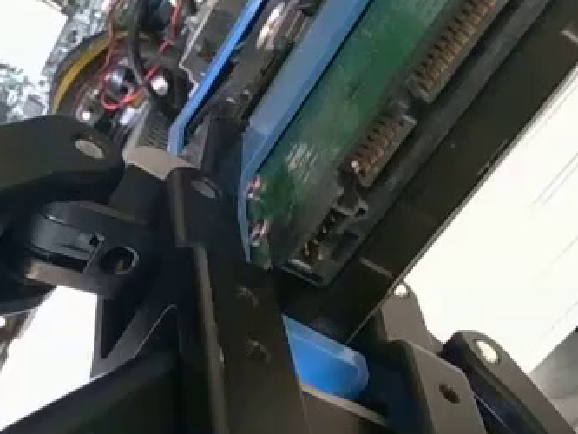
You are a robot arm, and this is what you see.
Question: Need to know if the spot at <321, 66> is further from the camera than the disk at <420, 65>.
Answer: yes

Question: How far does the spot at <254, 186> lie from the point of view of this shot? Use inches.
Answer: 4.9 inches

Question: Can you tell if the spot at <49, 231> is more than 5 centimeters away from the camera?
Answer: yes

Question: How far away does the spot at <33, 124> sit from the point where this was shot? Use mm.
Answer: 100 millimeters

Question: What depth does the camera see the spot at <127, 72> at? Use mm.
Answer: 352 millimeters

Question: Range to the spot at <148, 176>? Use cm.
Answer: 11.4 centimeters

